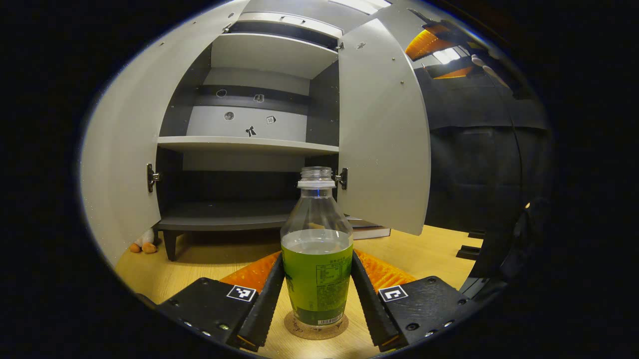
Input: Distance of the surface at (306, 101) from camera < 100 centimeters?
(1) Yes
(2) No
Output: (1)
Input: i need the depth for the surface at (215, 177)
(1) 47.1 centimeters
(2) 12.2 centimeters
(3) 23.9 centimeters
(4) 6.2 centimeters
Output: (1)
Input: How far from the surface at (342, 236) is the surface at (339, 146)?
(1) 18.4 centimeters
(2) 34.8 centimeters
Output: (2)
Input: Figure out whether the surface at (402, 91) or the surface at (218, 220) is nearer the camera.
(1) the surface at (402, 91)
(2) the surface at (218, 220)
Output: (1)
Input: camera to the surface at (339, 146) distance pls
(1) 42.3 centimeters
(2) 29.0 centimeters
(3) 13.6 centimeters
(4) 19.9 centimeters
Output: (1)
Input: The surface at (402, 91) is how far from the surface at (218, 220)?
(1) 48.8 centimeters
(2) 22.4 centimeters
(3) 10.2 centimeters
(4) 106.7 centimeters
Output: (1)
